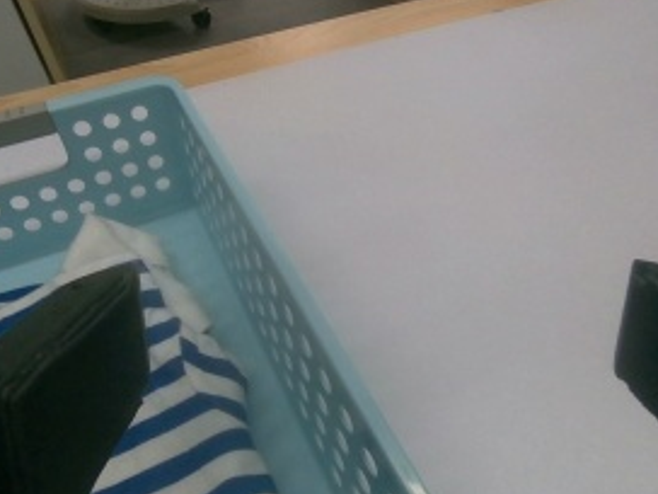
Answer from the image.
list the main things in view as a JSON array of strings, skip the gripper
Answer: ["light blue plastic basket with holes", "blue and white striped cloth", "white table surface with wooden edge", "caster wheel in the background"]
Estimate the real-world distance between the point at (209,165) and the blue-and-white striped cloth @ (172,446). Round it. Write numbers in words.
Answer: Twelve centimetres
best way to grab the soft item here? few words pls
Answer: pinch a raised fold, lift slowly
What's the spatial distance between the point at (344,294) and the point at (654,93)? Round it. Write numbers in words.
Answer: Thirty-one centimetres
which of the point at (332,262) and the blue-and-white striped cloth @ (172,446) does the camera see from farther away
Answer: The point at (332,262)
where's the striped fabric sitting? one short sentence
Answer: The striped fabric is inside the light blue plastic basket.
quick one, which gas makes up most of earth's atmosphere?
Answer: nitrogen
